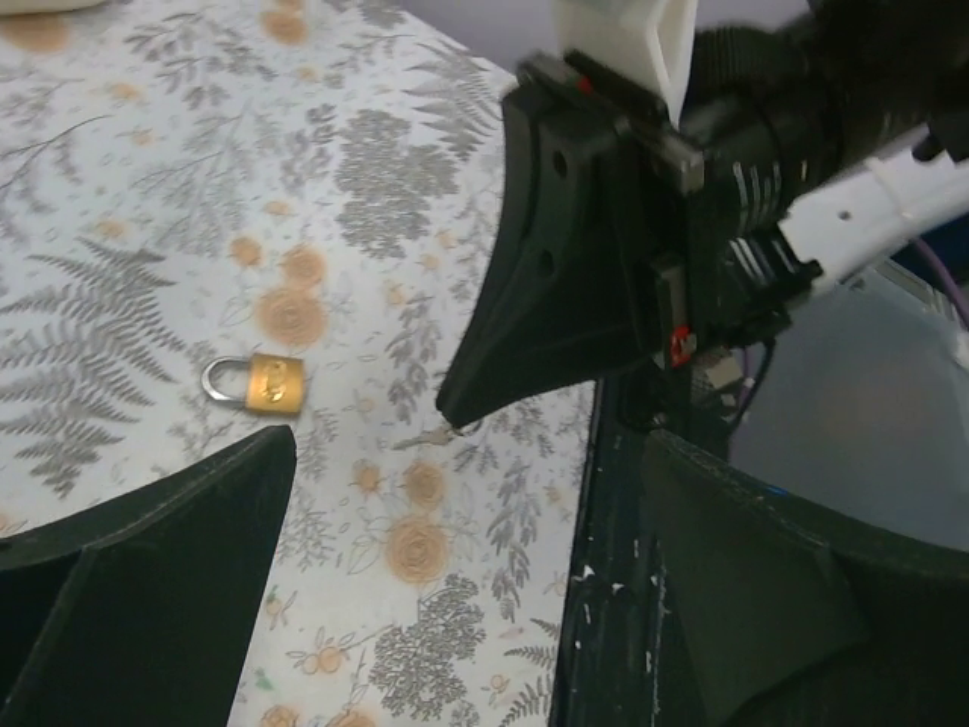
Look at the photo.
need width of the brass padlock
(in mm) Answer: 34
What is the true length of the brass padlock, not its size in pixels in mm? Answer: 59
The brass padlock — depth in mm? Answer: 357
